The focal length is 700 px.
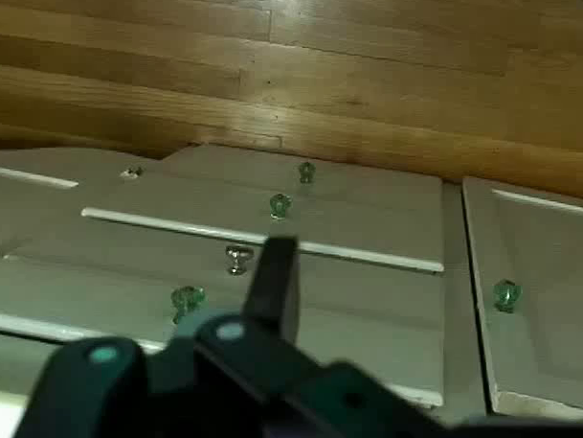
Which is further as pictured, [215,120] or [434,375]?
[215,120]

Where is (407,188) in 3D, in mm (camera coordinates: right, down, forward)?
(202, -53, 1209)

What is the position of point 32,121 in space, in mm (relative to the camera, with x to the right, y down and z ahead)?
(-517, -197, 1452)

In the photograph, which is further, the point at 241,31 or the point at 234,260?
the point at 241,31

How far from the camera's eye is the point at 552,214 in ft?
3.821

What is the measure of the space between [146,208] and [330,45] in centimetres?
53.5

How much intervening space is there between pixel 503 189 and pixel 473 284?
47.0cm

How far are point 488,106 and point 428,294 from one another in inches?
24.05

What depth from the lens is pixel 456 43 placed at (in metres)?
1.243

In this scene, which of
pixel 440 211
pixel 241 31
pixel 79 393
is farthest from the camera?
pixel 241 31

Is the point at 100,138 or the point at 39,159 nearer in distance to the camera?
the point at 39,159

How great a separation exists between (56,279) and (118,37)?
2.570ft

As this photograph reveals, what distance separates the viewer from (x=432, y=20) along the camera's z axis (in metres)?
1.240

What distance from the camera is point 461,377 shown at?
622 millimetres

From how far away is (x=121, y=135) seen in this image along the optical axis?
142.4 cm

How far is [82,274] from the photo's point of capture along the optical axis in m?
0.720

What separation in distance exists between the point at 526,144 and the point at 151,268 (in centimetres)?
79.9

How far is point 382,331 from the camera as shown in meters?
0.674

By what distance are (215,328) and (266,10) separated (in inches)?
48.97

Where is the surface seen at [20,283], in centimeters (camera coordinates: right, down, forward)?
(-25.2, 5.9, 68.7)

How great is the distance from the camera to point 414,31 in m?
1.251

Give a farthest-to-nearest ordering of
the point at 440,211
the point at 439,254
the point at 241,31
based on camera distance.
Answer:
the point at 241,31, the point at 440,211, the point at 439,254

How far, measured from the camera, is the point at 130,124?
1413mm
